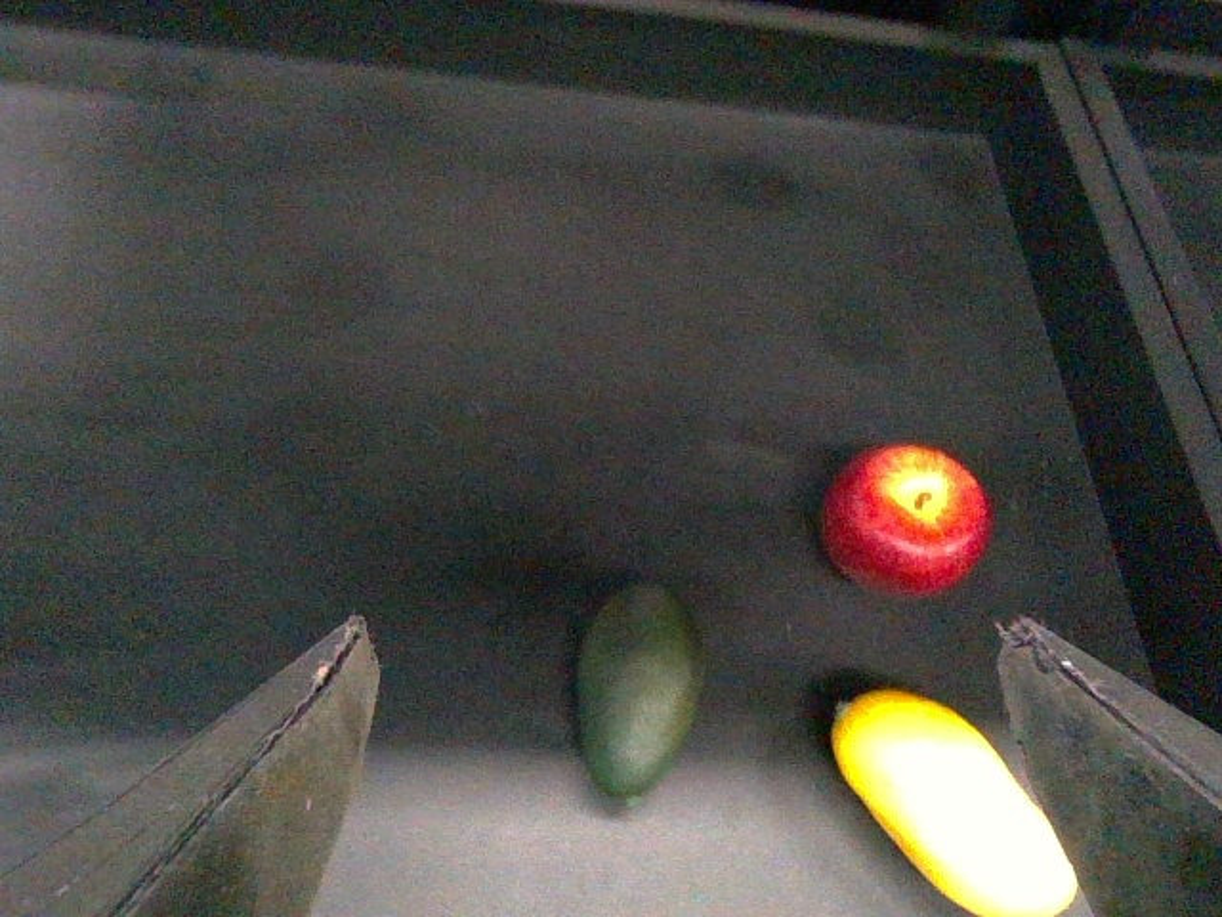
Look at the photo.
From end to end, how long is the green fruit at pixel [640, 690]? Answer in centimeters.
~9.6 cm
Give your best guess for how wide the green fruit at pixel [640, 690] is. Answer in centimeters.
~5.6 cm
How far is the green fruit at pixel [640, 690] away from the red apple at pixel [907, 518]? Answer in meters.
~0.151 m
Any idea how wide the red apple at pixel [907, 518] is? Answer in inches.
~3.1 in
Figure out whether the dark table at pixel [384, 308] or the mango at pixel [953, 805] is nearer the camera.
The mango
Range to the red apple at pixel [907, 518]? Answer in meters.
~0.361 m
